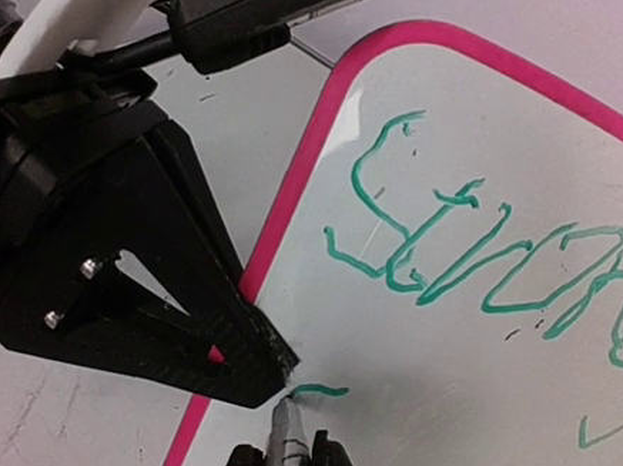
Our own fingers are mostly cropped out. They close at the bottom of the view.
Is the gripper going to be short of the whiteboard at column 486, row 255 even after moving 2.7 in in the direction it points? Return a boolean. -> False
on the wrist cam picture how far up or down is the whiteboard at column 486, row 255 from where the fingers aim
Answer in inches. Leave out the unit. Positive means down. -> -1.0
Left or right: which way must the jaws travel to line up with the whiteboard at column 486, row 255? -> right
